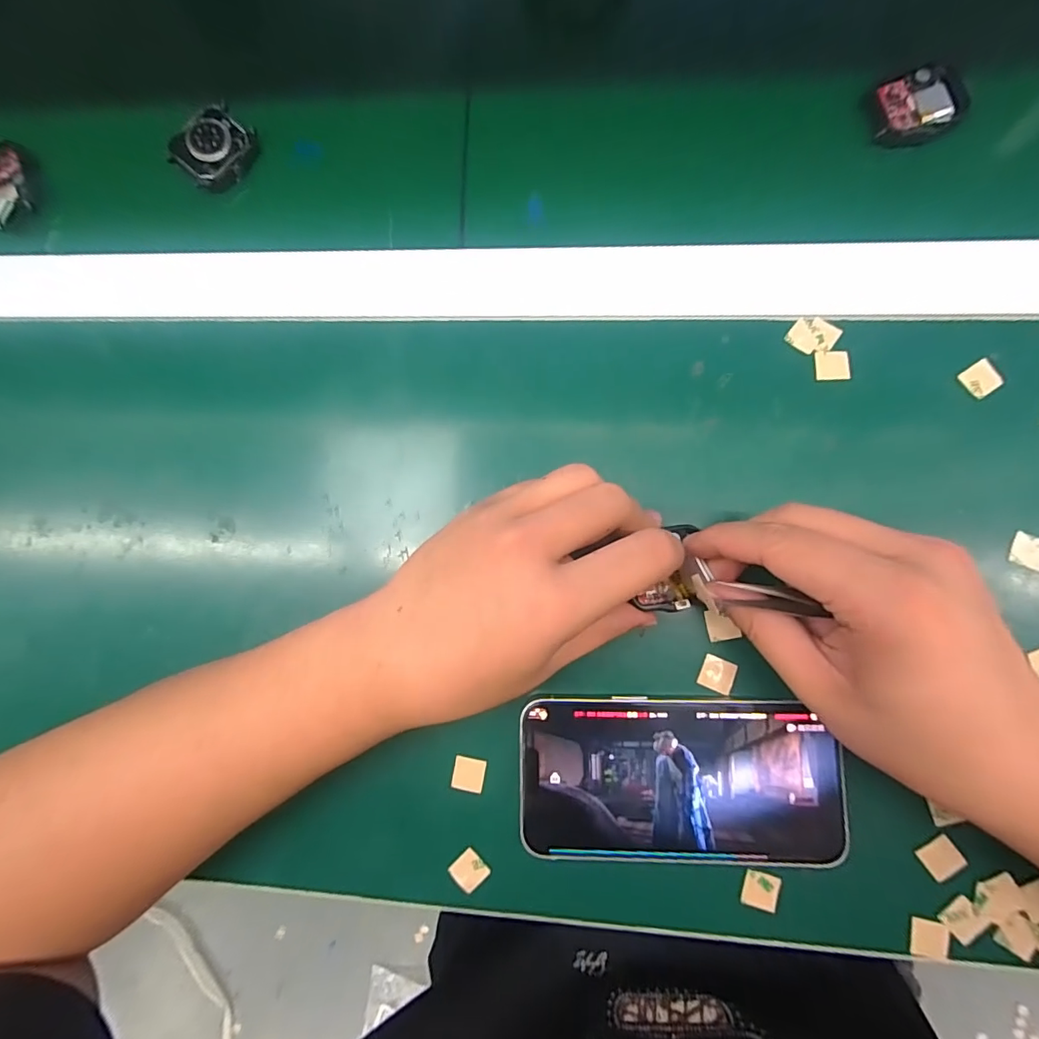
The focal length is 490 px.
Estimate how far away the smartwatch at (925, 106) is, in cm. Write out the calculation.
Edges: (870, 105), (968, 105)
Physical size across the line of sight ≈ 5.2 cm
Apparent size = 968 - 870 = 98 px
Distance = focal length · physical size / apparent size = 490 · 5.2 / 98 = 26.0 cm
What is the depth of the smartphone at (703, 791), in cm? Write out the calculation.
Edges: (520, 777), (843, 785)
Physical size across the line of sight ≈ 15.1 cm
Apparent size = √((843 - 520)² + (785 - 777)²) = 323 px
Distance = focal length · physical size / apparent size = 490 · 15.1 / 323 = 22.9 cm
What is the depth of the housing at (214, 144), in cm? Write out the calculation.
Edges: (185, 124), (246, 175)
Physical size across the line of sight ≈ 4.6 cm
Apparent size = √((246 - 185)² + (175 - 124)²) = 80 px
Distance = focal length · physical size / apparent size = 490 · 4.6 / 80 = 28.2 cm
